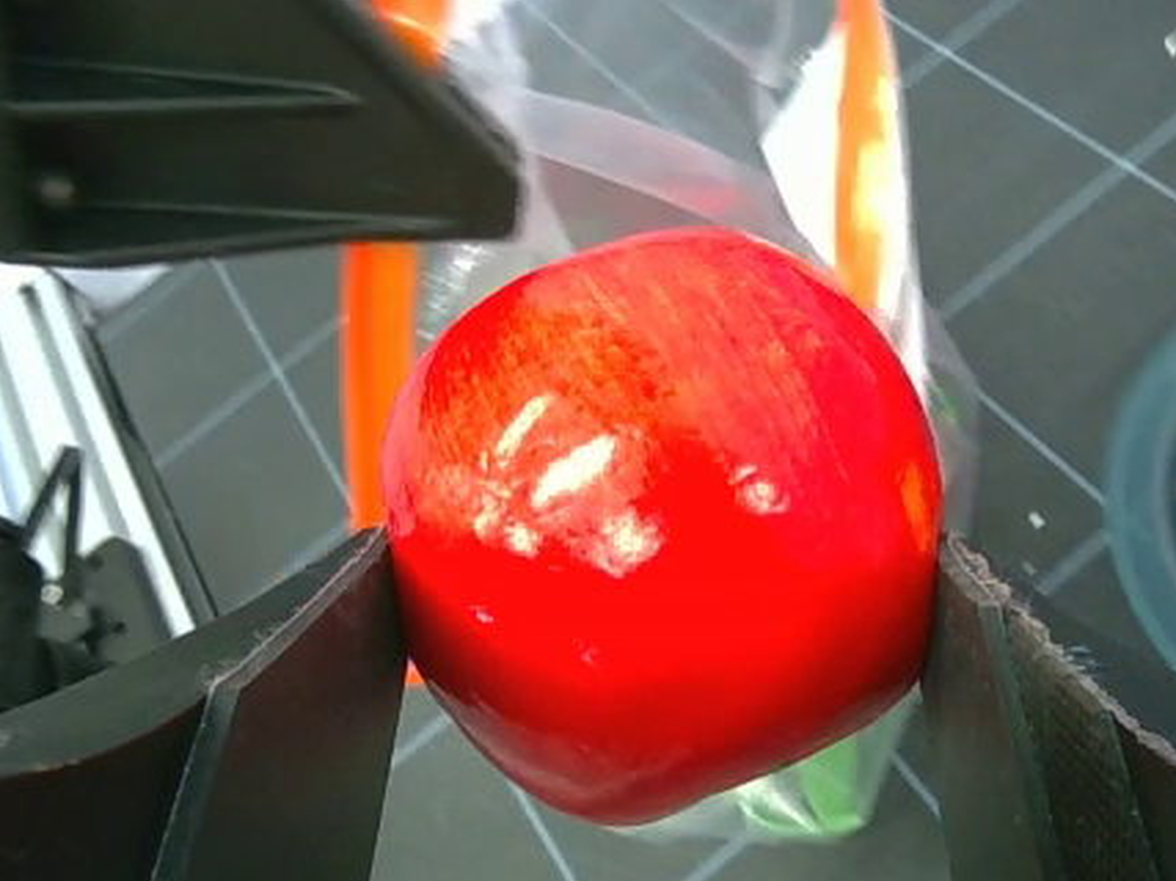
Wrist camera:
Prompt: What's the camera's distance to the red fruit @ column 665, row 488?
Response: 11.6 cm

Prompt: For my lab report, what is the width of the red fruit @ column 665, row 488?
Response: 6.9 cm

